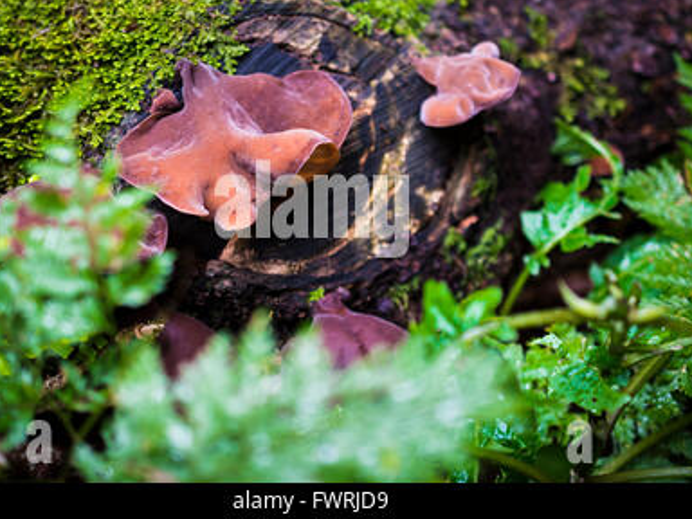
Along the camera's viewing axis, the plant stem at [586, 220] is 0.244 metres out.
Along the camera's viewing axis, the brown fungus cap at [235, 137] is 0.192 metres out.
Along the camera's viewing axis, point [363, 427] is 0.124 metres out.
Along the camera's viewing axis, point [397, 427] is 0.125 metres out.
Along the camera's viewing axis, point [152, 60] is 0.215 metres out.
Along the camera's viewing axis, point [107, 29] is 0.223 metres out.
